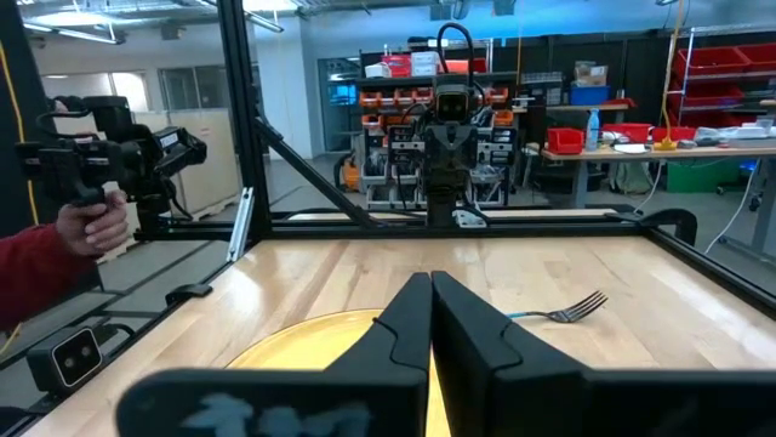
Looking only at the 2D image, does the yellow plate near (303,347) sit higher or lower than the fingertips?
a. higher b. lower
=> b
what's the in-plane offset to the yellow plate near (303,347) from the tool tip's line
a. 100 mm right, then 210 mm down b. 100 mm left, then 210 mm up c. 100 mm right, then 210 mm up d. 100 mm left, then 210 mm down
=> d
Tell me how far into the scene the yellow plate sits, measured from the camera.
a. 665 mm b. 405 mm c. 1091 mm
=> b
